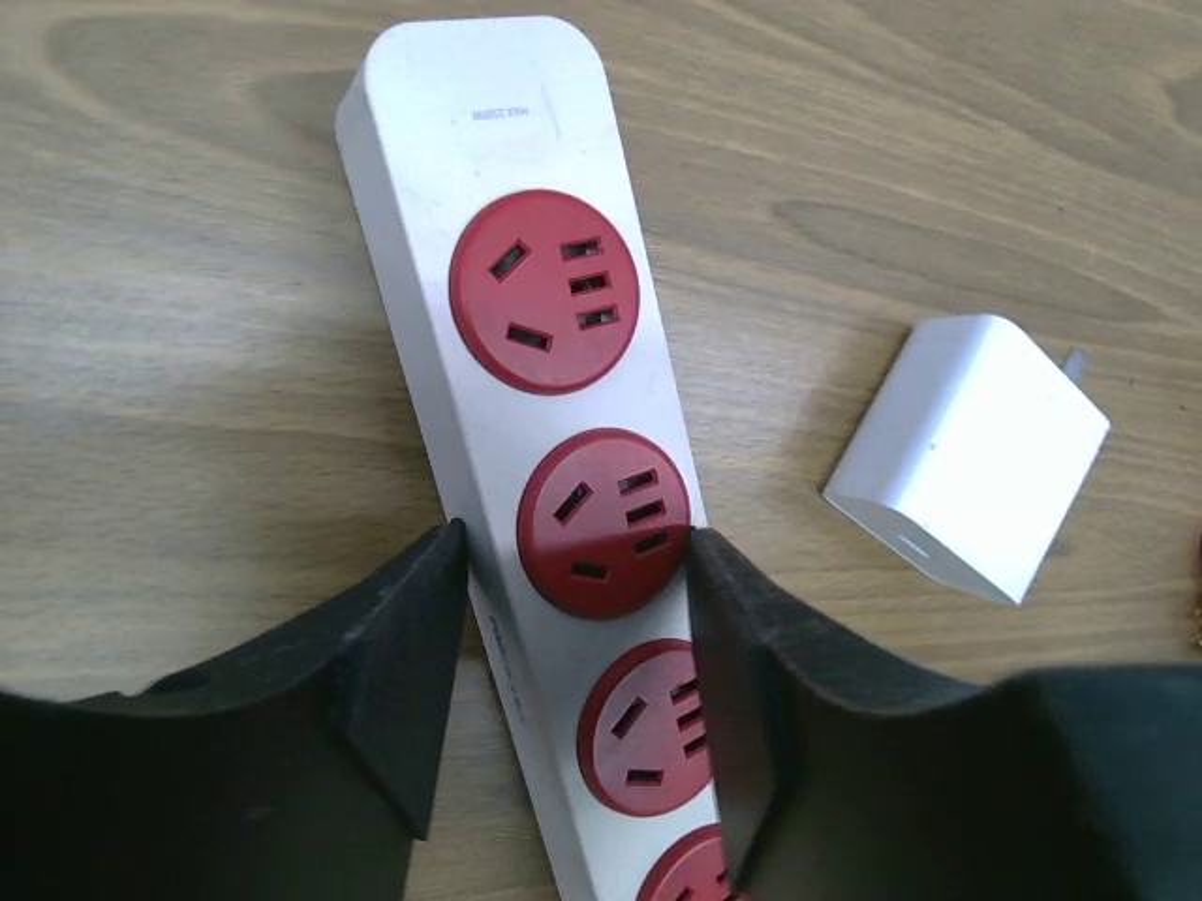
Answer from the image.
Relative to the camera, where is the power strip? Axes are x right, y down, z forward; units are centimetres. Answer: -2.1, -5.6, 12.0
pos of the white adapter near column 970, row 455 relative to cam, x right, y down, z forward, in centimetres Answer: 8.7, -0.1, 17.5
